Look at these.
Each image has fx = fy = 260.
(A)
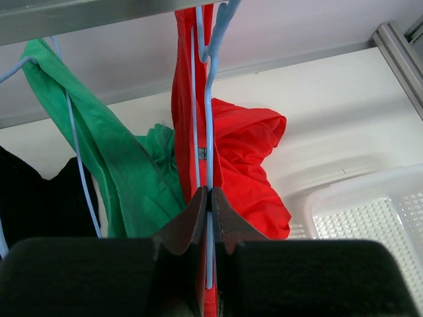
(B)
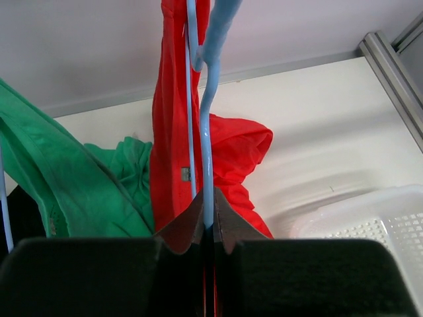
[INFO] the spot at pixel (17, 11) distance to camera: 354 millimetres.
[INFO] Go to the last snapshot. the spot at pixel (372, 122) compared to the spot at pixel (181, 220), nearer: The spot at pixel (181, 220).
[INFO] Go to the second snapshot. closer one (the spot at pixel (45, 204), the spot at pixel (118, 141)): The spot at pixel (45, 204).
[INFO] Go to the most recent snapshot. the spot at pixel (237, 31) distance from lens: 499 millimetres.
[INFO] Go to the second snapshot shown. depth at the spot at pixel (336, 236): 490 millimetres.
